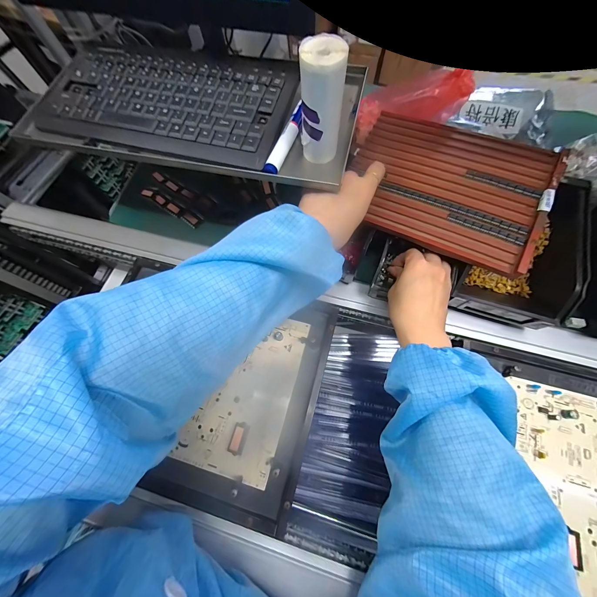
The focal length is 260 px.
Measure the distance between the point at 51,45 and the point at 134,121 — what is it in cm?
43.1

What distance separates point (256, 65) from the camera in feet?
1.051

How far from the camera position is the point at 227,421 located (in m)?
0.335

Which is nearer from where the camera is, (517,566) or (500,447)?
(517,566)

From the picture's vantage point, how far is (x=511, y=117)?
45.5 centimetres

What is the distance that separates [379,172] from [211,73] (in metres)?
0.239

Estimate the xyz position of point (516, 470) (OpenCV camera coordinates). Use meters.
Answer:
(0.182, 0.143, 0.217)

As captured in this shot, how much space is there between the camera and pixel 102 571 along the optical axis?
7.29 inches

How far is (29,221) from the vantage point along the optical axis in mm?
468

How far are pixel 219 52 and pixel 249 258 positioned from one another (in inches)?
12.74

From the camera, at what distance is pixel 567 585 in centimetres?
18.5

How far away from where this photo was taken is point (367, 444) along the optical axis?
0.374 metres

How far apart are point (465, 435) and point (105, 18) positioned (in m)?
0.685

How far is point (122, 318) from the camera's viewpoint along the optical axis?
0.620ft

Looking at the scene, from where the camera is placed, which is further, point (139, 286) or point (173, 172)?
point (173, 172)

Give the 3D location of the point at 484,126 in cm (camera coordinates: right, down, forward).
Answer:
(32.7, -30.3, 45.8)

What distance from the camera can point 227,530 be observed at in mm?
290

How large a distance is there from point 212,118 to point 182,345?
0.260 meters

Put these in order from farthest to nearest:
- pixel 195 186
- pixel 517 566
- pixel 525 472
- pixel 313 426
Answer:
pixel 195 186 > pixel 313 426 > pixel 525 472 > pixel 517 566

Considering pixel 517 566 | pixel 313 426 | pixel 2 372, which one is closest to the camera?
pixel 2 372

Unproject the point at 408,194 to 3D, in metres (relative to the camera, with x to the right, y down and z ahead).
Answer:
(0.140, -0.133, 0.332)

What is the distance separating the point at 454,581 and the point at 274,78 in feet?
1.663

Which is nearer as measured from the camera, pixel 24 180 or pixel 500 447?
pixel 500 447
